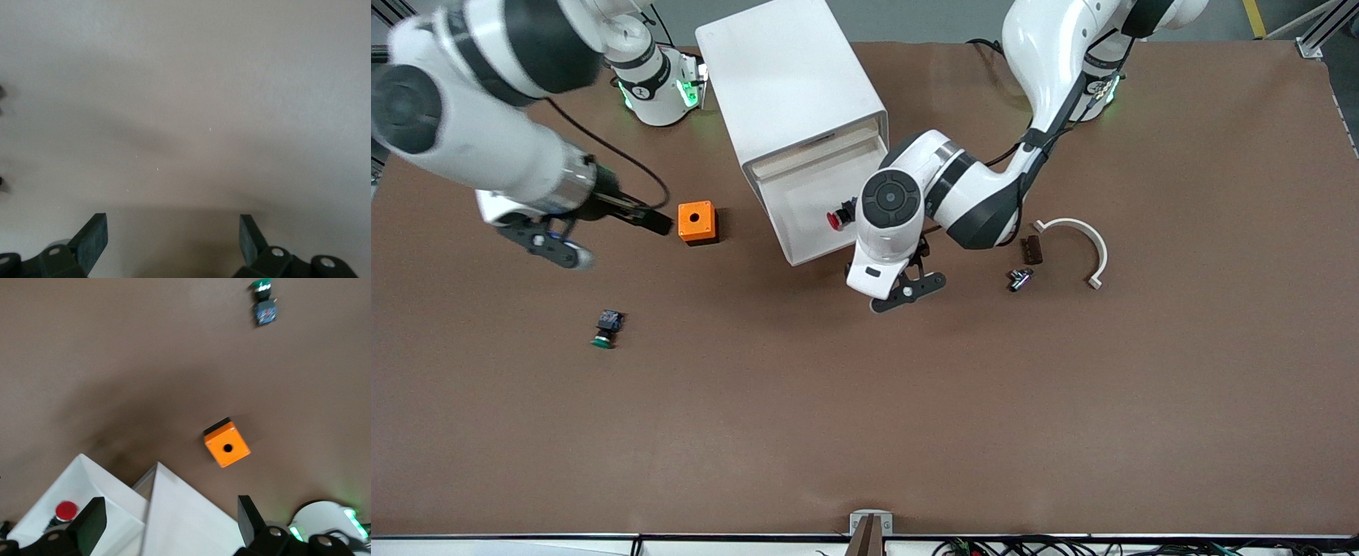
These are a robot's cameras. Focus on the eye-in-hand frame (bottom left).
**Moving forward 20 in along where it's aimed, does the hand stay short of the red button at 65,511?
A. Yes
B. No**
B

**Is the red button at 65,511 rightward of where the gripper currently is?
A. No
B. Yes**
A

